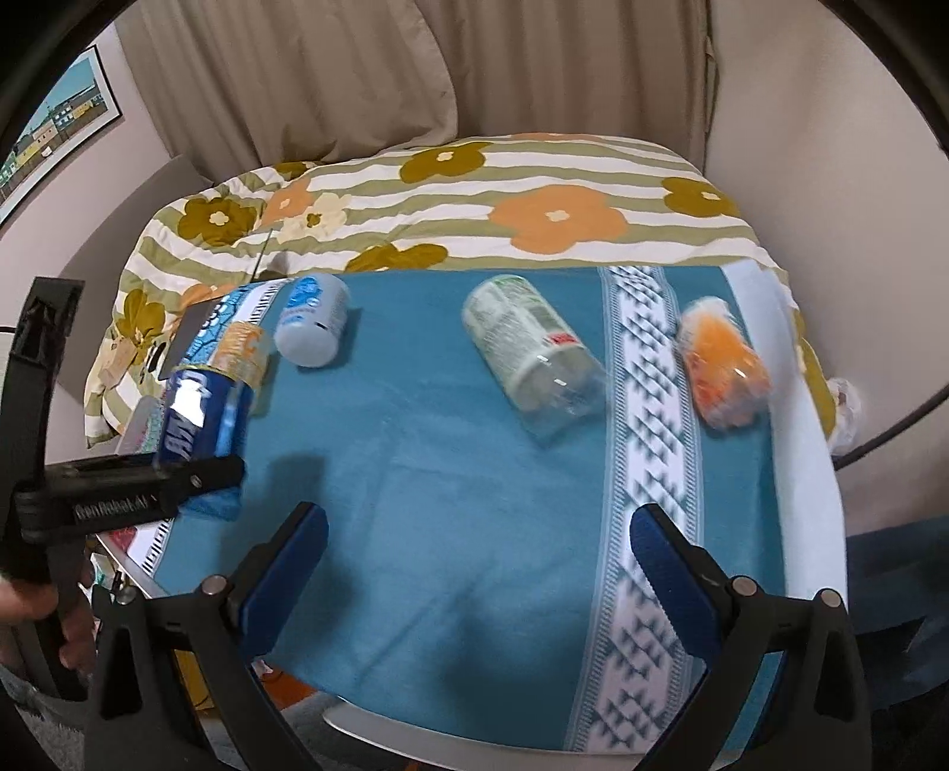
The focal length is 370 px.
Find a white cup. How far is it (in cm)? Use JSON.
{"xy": [312, 321], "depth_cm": 28.4}
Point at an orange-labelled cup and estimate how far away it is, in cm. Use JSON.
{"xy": [241, 350], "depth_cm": 29.1}
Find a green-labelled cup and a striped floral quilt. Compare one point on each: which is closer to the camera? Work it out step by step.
Green-labelled cup: at (528, 350), depth ≈ 22.3 cm
Striped floral quilt: at (475, 202), depth ≈ 76.2 cm
Compare the depths: 22.3 < 76.2
Closer: green-labelled cup
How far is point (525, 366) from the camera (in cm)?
22.2
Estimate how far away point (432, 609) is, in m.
0.205
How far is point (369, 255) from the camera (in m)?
0.731
